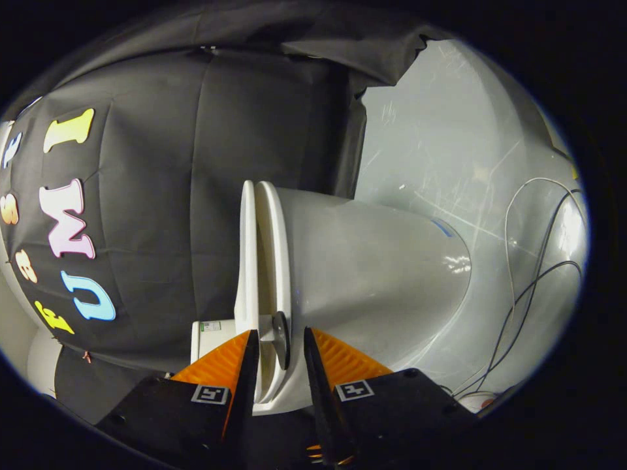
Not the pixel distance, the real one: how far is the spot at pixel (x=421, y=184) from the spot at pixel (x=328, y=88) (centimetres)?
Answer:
Looks like 51.9 cm.
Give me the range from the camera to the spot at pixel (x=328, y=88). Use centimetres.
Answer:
I'd estimate 57.4 cm.
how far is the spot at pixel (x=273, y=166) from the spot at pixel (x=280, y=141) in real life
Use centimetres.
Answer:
approx 9.5 cm
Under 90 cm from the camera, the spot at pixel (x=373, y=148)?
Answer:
Yes
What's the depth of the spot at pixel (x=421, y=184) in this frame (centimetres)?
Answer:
Maybe 38.9 cm.
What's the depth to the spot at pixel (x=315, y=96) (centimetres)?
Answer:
Maybe 57.4 cm.
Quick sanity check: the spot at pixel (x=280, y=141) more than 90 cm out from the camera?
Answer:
No
